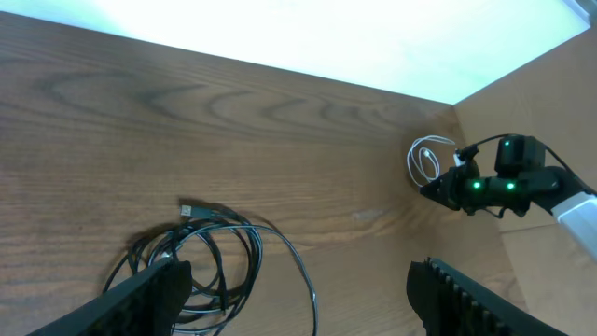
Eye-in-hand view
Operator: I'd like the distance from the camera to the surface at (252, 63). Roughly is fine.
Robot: It's about 57 cm away.
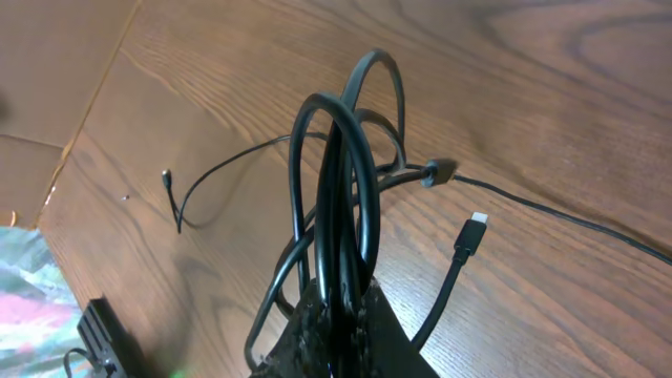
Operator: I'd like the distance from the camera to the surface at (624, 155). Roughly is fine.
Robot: It's about 28 cm away.
